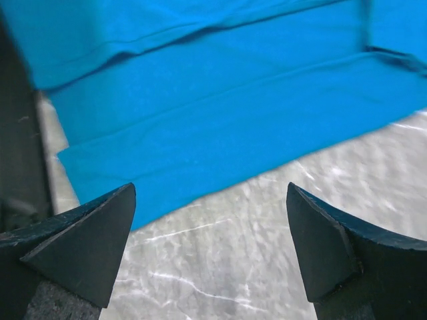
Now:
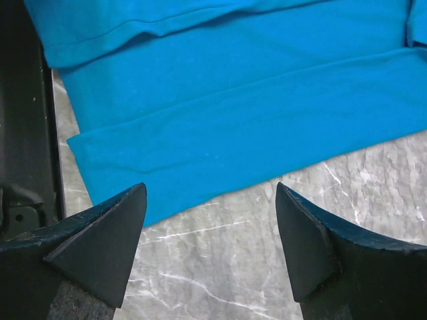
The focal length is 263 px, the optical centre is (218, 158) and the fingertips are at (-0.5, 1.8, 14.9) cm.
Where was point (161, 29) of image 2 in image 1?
[138, 47]
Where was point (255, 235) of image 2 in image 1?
[236, 232]
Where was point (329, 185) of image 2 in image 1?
[303, 182]
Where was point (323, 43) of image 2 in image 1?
[288, 52]
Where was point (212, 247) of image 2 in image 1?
[197, 245]
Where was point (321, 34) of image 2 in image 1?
[285, 44]
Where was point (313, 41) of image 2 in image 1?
[279, 50]
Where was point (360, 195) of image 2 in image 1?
[333, 189]
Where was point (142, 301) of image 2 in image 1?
[134, 299]
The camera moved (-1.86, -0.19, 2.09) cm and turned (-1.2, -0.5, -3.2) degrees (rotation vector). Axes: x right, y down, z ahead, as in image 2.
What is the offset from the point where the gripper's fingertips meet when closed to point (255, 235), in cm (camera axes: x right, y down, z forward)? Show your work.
In image 1: (236, 232)
Lens distortion: small
Corrected for the turn = (236, 232) rotated by (1.2, 0.5, 3.2) degrees = (234, 227)
Parallax in x = 234 − 255 = -21 px
Pixels from centre = 234 − 218 = 16 px
Depth = (focal length × move right − pixels from centre × move ahead) / parallax = (263 × (-1.86) − 16 × 2.09) / (-21) = (-489.18 − 33.44) / (-21) = -522.62 / (-21) = 24.9 cm
Right of the camera = (x − centre x) × depth / focal length = (255 − 218) × 24.9 / 263 = 3.5 cm
Down from the camera = (y − centre y) × depth / focal length = (235 − 158) × 24.9 / 263 = 7.3 cm
Offset = (right, down, depth) − fingertips = (3.5, 7.3, 24.9) − (-0.5, 1.8, 14.9) = (4.0, 5.5, 10.0) cm
Would closing now pinch that exact spot? no
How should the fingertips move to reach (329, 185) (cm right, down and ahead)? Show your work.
In image 1: (303, 182)
Lens distortion: small
Corrected for the turn = (303, 182) rotated by (1.2, 0.5, 3.2) degrees = (304, 181)
Parallax in x = 304 − 329 = -25 px
Pixels from centre = 304 − 218 = 86 px
Depth = (focal length × move right − pixels from centre × move ahead) / parallax = (263 × (-1.86) − 86 × 2.09) / (-25) = (-489.18 − 179.74) / (-25) = -668.92 / (-25) = 26.8 cm
Right of the camera = (x − centre x) × depth / focal length = (329 − 218) × 26.8 / 263 = 11.3 cm
Down from the camera = (y − centre y) × depth / focal length = (185 − 158) × 26.8 / 263 = 2.8 cm
Offset = (right, down, depth) − fingertips = (11.3, 2.8, 26.8) − (-0.5, 1.8, 14.9) = (11.8, 1.0, 11.9) cm
Would closing now pinch that exact spot? no
